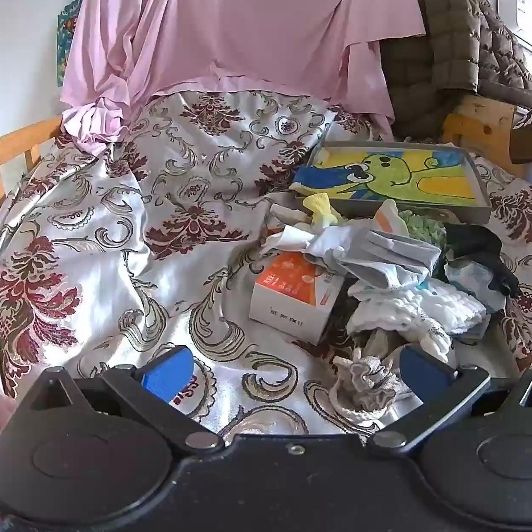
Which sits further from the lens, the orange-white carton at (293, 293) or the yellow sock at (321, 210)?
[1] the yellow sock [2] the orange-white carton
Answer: 1
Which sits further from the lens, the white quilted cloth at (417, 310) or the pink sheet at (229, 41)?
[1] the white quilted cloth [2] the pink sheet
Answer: 2
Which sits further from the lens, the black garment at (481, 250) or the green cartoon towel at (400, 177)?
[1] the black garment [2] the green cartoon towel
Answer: 2
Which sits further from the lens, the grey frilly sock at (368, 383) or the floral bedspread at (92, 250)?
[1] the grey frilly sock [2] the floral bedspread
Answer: 2
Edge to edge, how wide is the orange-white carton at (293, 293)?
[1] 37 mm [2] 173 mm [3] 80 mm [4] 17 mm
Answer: 3
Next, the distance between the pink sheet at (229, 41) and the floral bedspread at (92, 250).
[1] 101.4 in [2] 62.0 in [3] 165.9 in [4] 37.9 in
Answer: 4
